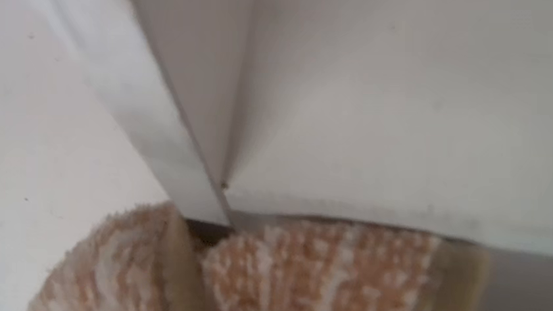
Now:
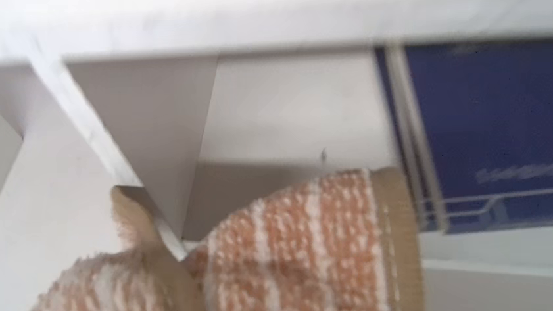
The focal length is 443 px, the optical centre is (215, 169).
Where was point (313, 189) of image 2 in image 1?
moved
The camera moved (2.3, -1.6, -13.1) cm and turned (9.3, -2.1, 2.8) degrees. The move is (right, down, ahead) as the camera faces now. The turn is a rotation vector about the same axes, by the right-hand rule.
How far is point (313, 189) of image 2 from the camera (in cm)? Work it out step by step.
In image 1: it moved, so can't triangulate
Estimated depth ~ 8.2 cm
